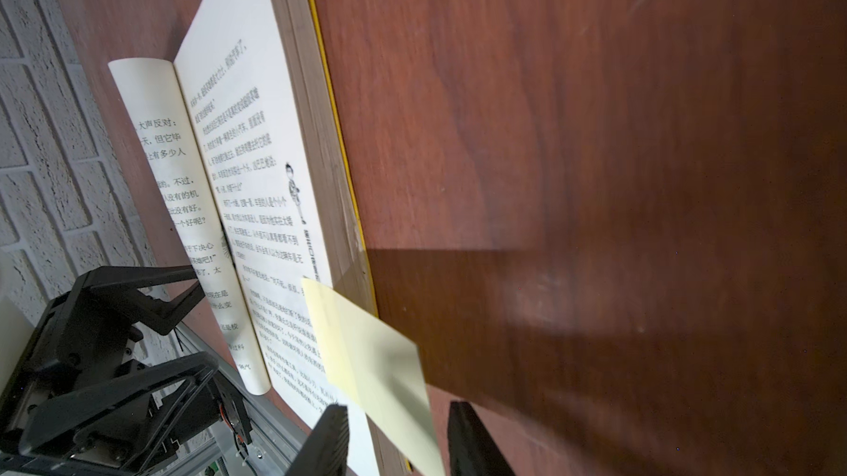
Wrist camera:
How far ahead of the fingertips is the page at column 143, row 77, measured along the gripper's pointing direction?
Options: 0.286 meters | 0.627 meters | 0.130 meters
0.130 meters
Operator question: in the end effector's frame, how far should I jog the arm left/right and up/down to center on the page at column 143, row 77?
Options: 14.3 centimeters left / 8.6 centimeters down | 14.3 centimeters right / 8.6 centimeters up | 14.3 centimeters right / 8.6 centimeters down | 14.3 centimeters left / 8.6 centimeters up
14.3 centimeters left / 8.6 centimeters up
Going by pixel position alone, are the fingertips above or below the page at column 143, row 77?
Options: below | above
below
